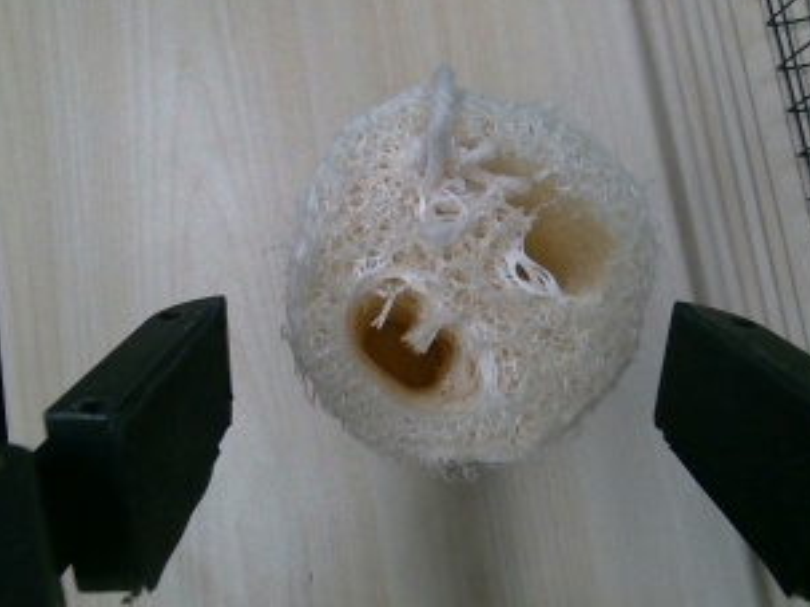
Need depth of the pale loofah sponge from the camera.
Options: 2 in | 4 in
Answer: 4 in
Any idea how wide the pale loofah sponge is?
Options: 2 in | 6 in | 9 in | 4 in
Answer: 2 in
